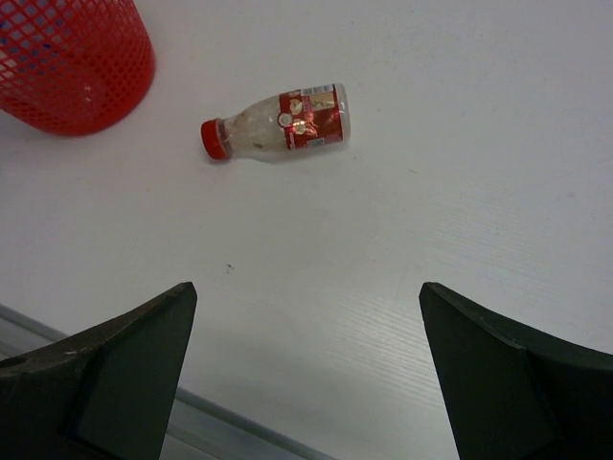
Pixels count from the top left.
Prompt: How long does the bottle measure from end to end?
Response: 0.15 m

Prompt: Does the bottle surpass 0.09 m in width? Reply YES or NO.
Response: NO

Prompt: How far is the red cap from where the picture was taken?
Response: 0.38 m

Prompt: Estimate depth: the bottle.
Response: 0.36 m

